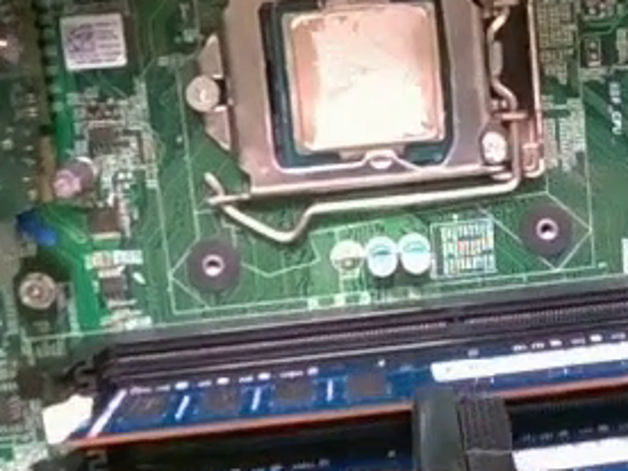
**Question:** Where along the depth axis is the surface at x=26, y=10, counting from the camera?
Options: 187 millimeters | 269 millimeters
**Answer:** 187 millimeters

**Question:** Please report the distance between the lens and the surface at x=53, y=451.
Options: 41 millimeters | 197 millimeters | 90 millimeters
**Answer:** 197 millimeters

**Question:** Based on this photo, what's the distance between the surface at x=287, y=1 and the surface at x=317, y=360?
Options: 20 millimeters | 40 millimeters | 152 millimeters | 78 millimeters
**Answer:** 78 millimeters

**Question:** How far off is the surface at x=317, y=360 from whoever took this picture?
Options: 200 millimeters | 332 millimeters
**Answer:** 200 millimeters

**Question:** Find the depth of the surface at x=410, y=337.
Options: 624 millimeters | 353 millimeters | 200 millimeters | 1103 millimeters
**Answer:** 200 millimeters

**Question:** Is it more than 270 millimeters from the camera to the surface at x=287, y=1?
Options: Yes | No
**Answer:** No

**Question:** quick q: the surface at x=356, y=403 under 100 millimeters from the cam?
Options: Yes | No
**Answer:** No

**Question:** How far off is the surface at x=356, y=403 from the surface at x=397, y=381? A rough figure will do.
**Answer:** 11 millimeters

